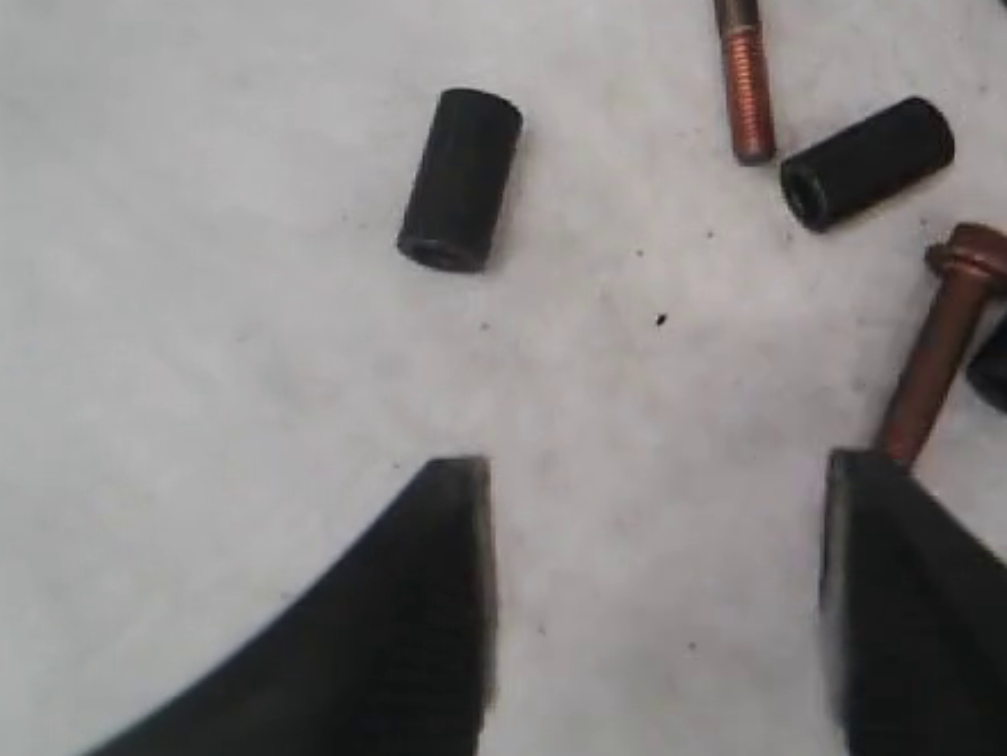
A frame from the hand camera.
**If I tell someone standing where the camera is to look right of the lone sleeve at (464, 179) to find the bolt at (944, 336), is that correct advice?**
yes

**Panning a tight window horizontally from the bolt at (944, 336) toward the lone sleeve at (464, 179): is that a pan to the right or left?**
left

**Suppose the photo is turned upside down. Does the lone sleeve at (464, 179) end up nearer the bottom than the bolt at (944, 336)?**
yes

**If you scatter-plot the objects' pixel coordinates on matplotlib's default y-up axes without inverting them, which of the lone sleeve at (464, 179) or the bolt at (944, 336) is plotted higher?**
the bolt

